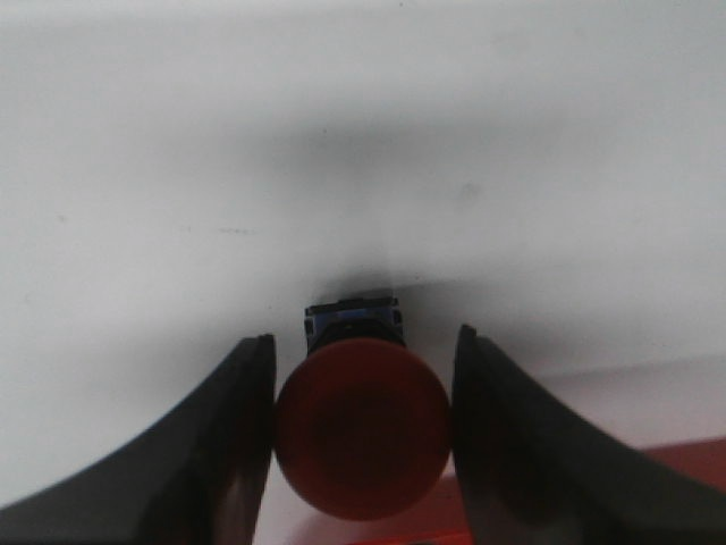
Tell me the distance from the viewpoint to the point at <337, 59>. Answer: 19.3 centimeters
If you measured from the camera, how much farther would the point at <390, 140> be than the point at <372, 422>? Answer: 8.8 centimeters
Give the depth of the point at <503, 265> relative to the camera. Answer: 20.2 centimeters
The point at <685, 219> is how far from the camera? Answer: 20.6 centimeters
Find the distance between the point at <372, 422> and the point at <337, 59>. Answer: 13.1 centimeters
